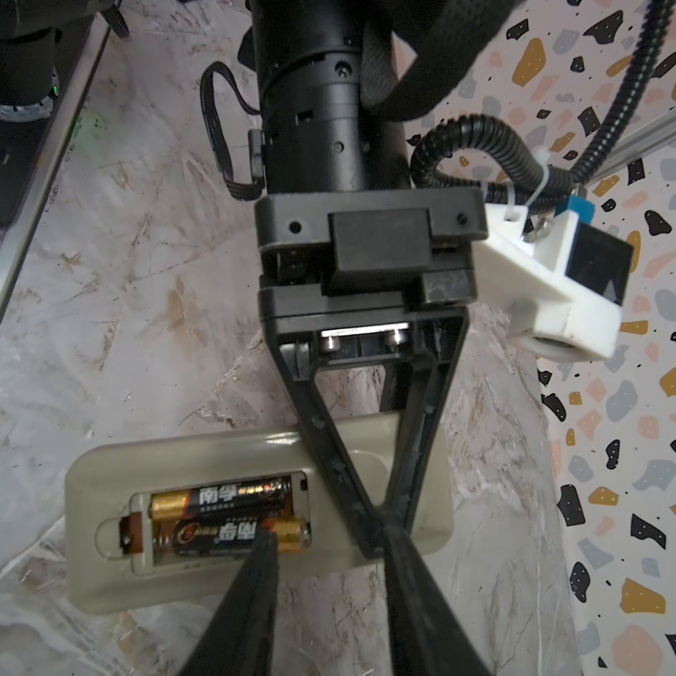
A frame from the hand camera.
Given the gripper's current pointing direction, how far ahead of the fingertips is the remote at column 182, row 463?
3.3 centimeters
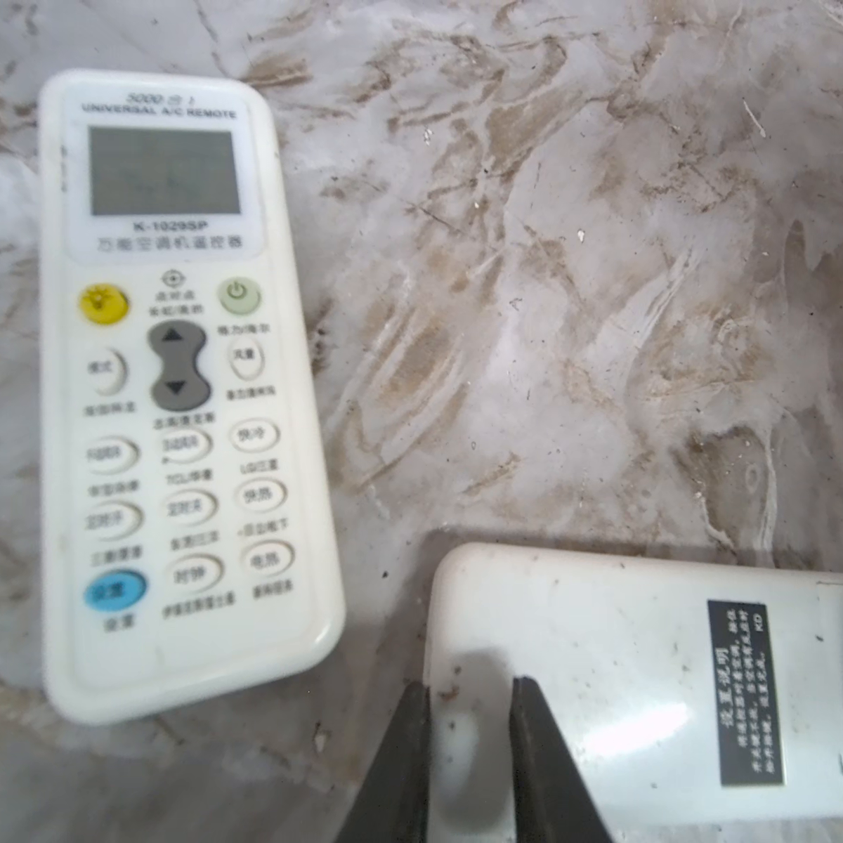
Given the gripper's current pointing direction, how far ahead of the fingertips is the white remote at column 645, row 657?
1.4 centimeters
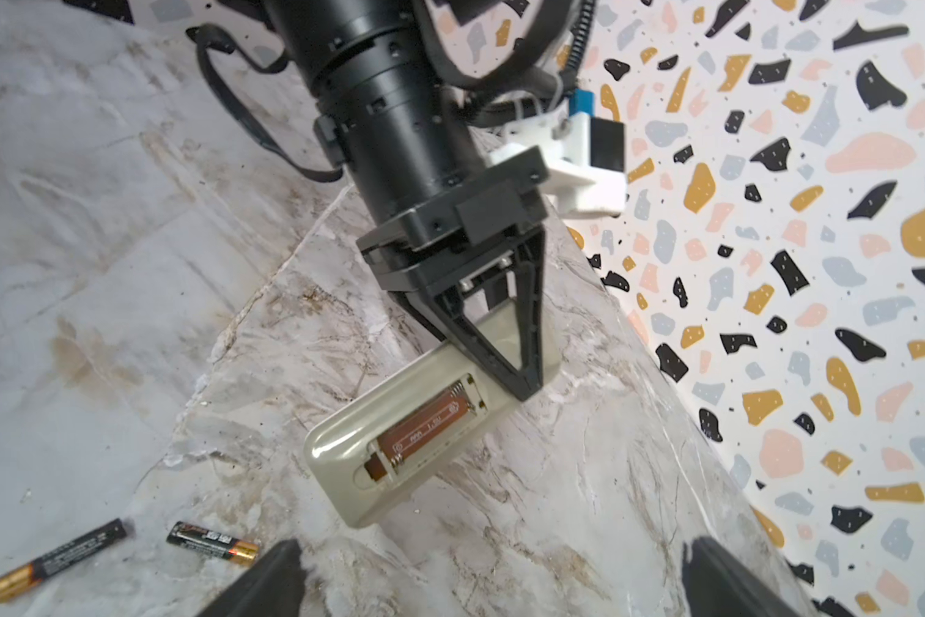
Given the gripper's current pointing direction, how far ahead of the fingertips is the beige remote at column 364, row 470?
7.1 centimeters
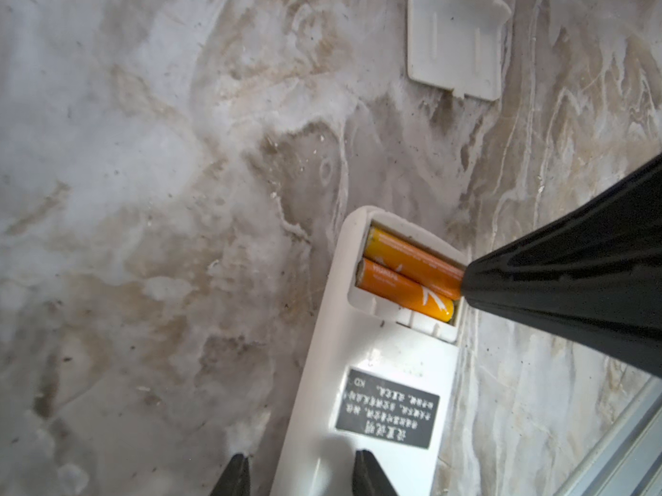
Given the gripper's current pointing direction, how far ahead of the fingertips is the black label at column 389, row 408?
1.3 centimeters
